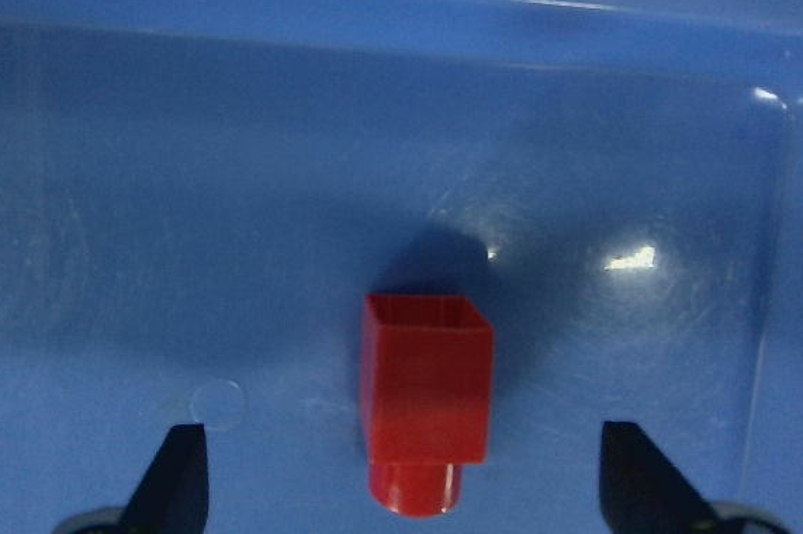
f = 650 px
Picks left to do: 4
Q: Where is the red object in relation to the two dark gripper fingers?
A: The red object is between the two dark gripper fingers, one to its left and one to its right.
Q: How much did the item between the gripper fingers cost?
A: The photo can't tell me its price.
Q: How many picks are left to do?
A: 4 picks
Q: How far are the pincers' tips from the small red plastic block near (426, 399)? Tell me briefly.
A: roughly 0.5 inches
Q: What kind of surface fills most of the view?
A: Most of the view is a smooth, slightly shiny blue surface with a few scuffs.
